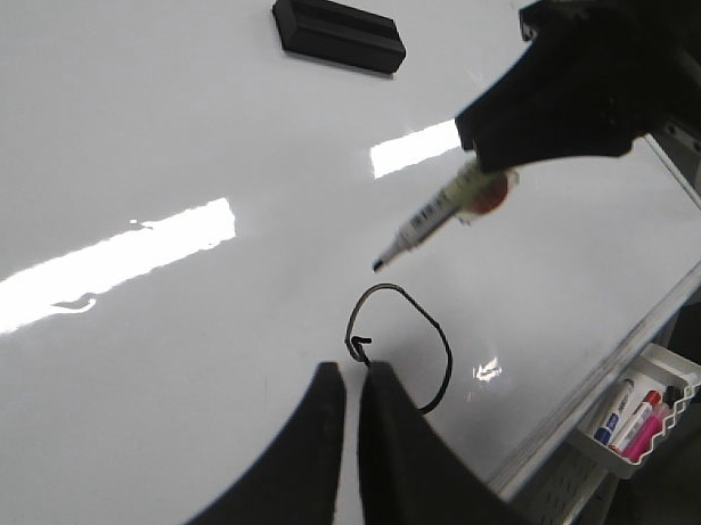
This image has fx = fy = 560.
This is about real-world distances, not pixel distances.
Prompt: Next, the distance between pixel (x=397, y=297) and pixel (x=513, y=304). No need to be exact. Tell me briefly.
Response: Estimated: 5 inches.

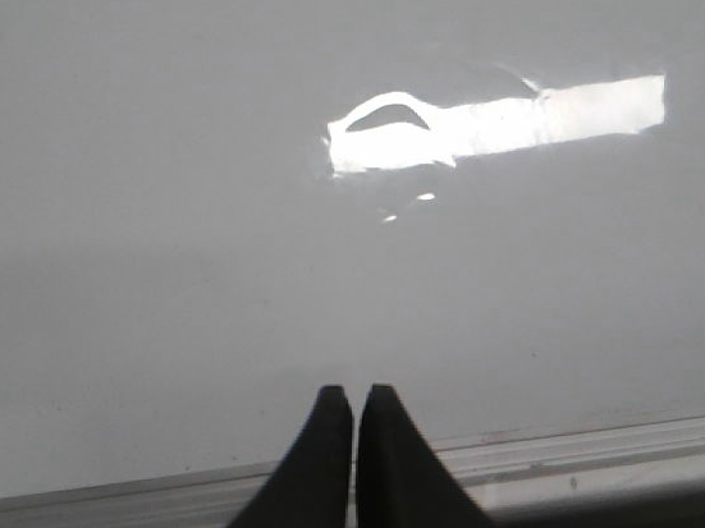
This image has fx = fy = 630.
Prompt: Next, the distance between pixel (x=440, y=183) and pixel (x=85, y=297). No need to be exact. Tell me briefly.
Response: Estimated: 4 inches.

